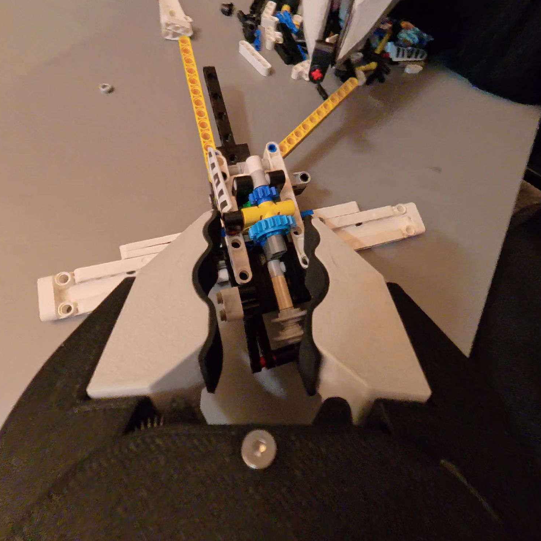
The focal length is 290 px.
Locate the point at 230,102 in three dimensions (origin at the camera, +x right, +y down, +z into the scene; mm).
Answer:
(-32, -137, 227)

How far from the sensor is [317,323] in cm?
8.0

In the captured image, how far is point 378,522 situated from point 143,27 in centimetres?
34.5

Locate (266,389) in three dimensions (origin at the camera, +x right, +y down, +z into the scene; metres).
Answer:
(-0.003, 0.062, 0.160)

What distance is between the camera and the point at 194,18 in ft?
0.842

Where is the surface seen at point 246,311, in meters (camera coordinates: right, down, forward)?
(-0.011, 0.018, 0.133)

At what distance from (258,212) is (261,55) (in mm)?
191

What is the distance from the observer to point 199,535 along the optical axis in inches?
1.73

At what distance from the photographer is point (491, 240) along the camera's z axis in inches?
8.51

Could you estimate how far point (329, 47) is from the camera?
0.450 ft

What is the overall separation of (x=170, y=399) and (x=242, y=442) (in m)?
0.021

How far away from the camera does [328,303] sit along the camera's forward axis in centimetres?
8.7

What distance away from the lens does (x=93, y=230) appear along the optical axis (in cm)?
17.5

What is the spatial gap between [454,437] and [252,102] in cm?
24.6

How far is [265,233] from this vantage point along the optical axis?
0.131 m

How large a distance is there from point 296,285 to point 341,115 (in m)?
0.178

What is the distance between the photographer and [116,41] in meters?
0.232
